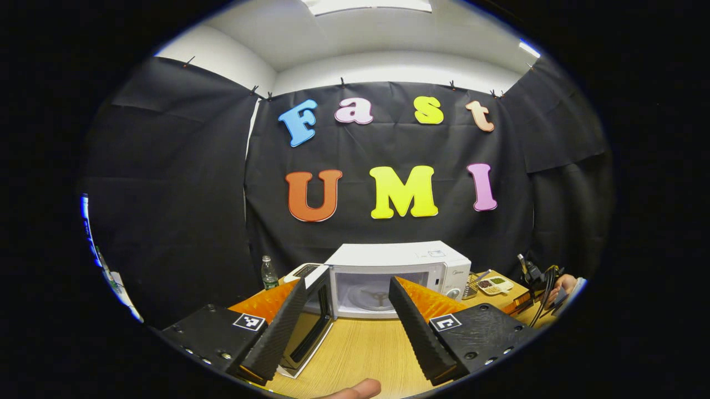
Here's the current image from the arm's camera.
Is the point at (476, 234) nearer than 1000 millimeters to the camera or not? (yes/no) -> Yes
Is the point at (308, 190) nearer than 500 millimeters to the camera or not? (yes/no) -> No
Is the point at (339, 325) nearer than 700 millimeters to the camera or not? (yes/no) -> Yes
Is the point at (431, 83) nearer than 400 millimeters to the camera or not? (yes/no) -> No
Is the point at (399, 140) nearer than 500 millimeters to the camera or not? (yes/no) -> No
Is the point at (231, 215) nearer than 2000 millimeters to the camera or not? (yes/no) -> Yes
